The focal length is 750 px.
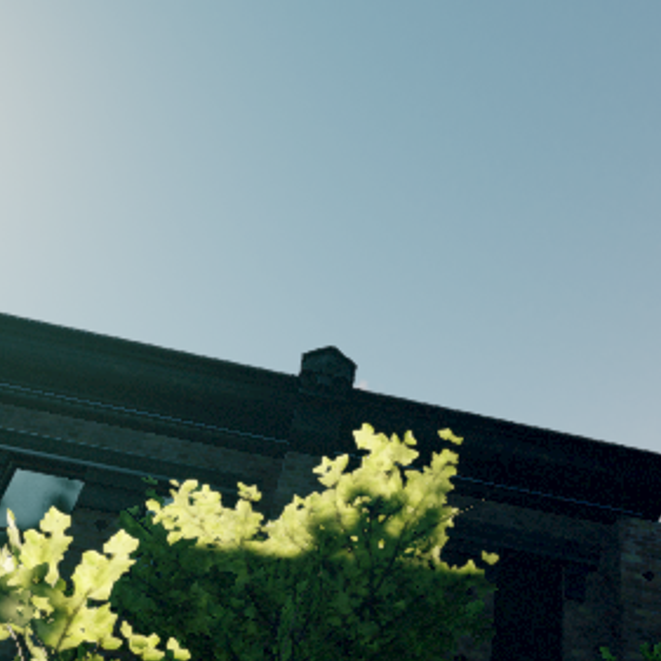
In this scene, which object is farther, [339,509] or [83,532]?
[83,532]

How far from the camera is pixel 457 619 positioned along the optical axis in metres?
5.65

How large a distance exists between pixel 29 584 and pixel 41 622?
0.23 metres

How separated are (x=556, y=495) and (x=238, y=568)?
6.88 m

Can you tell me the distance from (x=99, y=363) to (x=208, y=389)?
1527 mm

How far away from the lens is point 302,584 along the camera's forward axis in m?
5.34

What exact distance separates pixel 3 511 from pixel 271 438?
363 cm

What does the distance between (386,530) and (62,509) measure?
6.13m

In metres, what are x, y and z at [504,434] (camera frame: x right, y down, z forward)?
(2.62, 1.59, 10.97)

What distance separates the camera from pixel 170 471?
1047 centimetres

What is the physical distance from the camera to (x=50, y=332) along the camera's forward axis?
11425mm

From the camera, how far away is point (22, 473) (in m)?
10.6

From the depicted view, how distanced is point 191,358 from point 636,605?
7.20m

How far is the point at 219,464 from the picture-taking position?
1083cm

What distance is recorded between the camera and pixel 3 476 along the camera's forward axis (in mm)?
10437

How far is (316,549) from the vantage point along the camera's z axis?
216 inches

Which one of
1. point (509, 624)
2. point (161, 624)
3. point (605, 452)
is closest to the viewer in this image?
point (161, 624)

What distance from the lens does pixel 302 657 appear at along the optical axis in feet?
17.7

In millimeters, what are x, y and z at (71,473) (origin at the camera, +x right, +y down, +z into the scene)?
(-3469, 2058, 10612)

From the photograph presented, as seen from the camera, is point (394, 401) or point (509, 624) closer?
point (509, 624)

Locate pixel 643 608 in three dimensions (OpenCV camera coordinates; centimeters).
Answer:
(433, 384, 945)

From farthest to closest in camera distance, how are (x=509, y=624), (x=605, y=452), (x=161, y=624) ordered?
(x=605, y=452) > (x=509, y=624) > (x=161, y=624)
